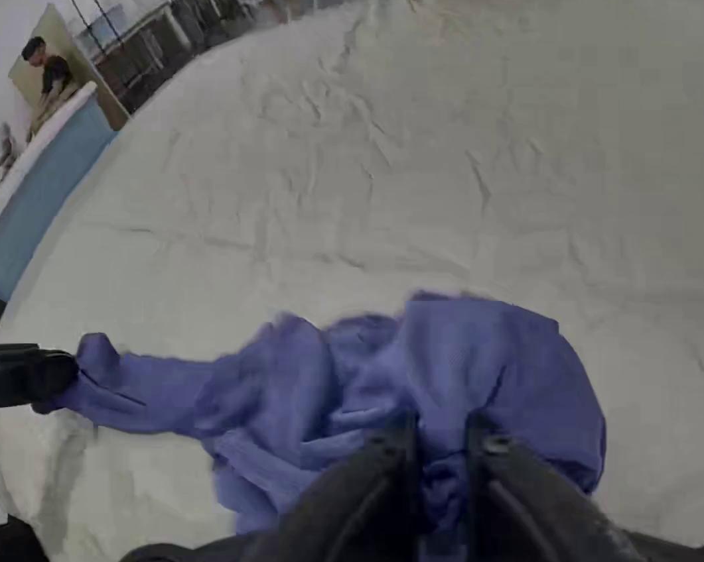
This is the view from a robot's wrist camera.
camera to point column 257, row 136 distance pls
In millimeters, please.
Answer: 499 millimeters.
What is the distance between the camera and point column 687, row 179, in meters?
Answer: 0.208 meters.
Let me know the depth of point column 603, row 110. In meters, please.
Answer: 0.280 meters.
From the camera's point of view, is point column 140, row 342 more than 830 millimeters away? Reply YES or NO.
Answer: NO.
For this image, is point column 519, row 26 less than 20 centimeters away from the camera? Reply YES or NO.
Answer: NO.
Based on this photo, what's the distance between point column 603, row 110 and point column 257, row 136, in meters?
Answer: 0.435 meters.
